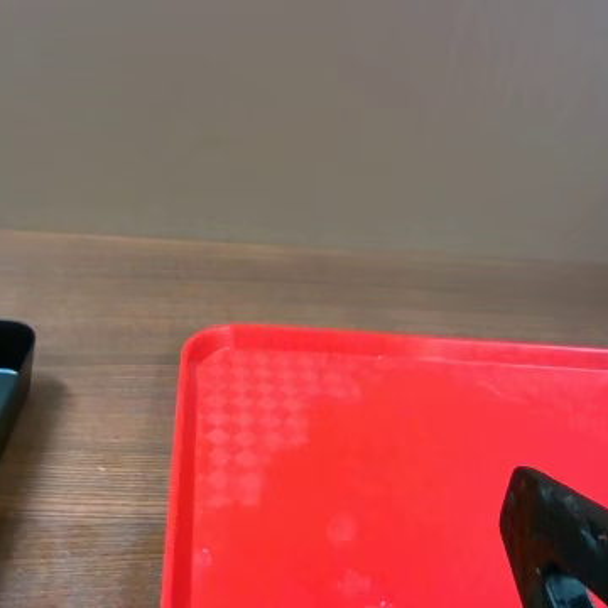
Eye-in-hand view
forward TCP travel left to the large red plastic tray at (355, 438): 21.3 centimeters
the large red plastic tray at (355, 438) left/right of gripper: Right
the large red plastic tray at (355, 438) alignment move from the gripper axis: Right by 8.2 centimeters, down by 16.4 centimeters
